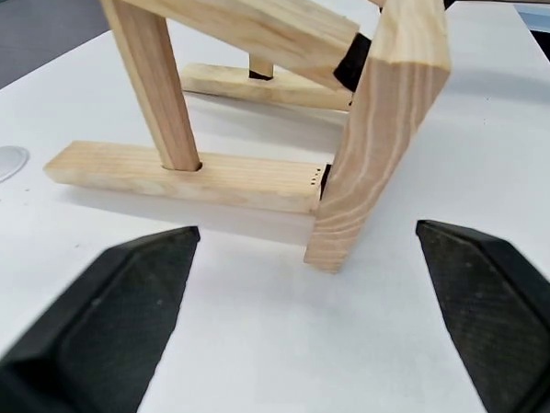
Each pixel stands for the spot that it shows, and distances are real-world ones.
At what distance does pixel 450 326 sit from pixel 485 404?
0.020 m

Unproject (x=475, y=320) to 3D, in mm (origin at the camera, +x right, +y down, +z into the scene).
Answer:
(49, 28, 63)

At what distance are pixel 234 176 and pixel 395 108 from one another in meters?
0.141

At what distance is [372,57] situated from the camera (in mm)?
85

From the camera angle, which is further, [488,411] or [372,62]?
[372,62]

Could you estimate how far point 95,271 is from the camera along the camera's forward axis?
0.064m

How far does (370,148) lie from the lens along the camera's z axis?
108mm

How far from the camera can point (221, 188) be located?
0.684 feet

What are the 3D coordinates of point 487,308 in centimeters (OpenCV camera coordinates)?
(4.9, 2.3, 6.0)

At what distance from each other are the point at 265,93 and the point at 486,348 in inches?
11.53

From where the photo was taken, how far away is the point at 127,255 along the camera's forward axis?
2.68 inches

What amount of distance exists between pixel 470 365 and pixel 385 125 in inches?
3.04

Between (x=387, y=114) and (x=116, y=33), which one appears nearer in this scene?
(x=387, y=114)

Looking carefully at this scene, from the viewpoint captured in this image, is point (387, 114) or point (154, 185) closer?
point (387, 114)

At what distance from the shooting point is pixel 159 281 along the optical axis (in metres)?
0.077

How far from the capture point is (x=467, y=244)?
68mm

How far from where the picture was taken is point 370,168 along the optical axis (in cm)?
11.4
